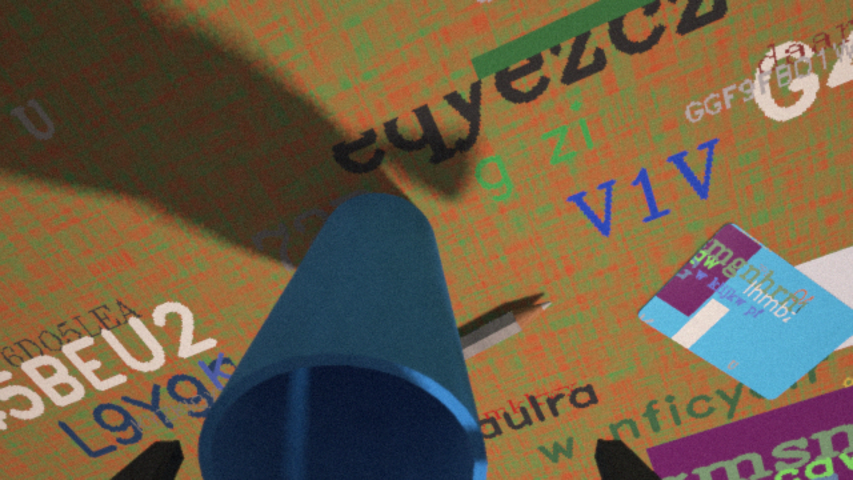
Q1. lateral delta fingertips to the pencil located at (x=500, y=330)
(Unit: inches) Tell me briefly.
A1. Should be 1.6 inches to the right.

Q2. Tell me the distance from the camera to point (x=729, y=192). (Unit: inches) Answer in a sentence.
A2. The depth is 8.7 inches.

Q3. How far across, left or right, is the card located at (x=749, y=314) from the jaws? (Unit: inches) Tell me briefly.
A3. 5.8 inches to the right, more or less.

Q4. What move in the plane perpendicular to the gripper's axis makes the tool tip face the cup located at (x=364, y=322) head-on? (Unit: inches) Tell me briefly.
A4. About 0.2 inches to the left and 1.4 inches up.

